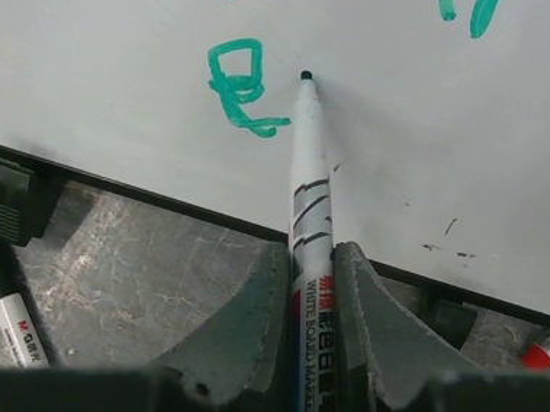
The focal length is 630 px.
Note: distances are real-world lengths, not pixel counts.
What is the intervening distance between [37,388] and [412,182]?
165 millimetres

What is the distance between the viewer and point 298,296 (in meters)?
0.11

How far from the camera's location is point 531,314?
0.702 feet

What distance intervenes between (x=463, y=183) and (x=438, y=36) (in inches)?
1.90

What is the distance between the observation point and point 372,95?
17.3 cm

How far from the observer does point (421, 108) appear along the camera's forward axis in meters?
0.17

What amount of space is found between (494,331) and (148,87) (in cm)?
14.9

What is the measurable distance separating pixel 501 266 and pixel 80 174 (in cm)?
14.6

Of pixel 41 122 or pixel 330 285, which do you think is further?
pixel 41 122

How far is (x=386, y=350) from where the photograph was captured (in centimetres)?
8.2

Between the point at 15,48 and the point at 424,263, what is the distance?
0.15m

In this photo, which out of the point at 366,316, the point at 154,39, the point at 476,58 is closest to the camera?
the point at 366,316

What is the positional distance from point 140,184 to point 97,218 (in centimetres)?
3.2

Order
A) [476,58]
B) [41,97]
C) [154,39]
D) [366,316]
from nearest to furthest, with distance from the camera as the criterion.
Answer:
1. [366,316]
2. [476,58]
3. [154,39]
4. [41,97]

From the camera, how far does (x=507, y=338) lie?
227 millimetres

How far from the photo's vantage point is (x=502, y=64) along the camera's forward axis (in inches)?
6.20

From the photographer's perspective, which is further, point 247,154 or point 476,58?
point 247,154

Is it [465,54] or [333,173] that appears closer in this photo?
[465,54]

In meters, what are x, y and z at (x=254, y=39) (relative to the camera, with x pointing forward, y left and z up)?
(0.171, 0.005, 0.046)

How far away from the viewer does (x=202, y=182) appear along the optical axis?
211 mm

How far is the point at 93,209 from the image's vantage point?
24.1cm

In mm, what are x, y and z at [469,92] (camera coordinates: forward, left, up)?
(165, -53, 31)

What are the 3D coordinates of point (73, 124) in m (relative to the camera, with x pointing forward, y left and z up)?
(0.207, 0.065, 0.027)
